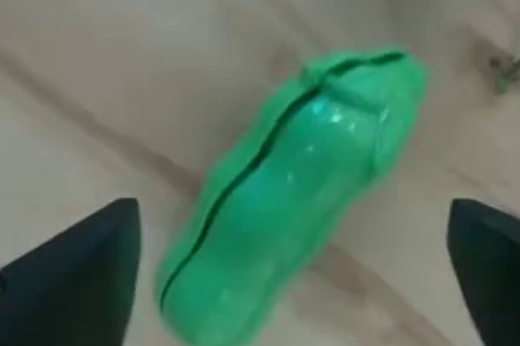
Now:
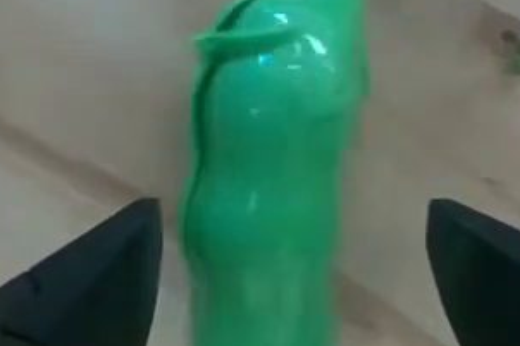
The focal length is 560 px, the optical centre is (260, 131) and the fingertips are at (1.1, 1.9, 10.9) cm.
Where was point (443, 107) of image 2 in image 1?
[436, 116]
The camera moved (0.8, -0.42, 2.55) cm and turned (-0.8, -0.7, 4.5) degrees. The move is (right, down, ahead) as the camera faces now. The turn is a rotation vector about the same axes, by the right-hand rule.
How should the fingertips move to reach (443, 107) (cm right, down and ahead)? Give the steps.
Match in image 1: (436, 116)
Lens distortion: small
With the camera's turn undone = (436, 116) rotated by (0.8, 0.7, -4.5) degrees = (442, 94)
Parallax in y = 94 - 107 = -13 px
Pixels from centre = 94 - 131 = -37 px
Depth = (focal length · move down - pixels from centre · move ahead) / parallax = (560 · (-0.42) - (-37) · 2.55) / (-13) = (-235.2 - (-94.35)) / (-13) = -140.85 / (-13) = 10.8 cm
Right of the camera = (x - centre x) · depth / focal length = (443 - 260) · 10.8 / 560 = 3.5 cm
Down from the camera = (y - centre y) · depth / focal length = (107 - 131) · 10.8 / 560 = -0.5 cm
Offset = (right, down, depth) - fingertips = (3.5, -0.5, 10.8) - (1.1, 1.9, 10.9) = (2.4, -2.4, -0.1) cm
Is that point where the fingertips would close? no
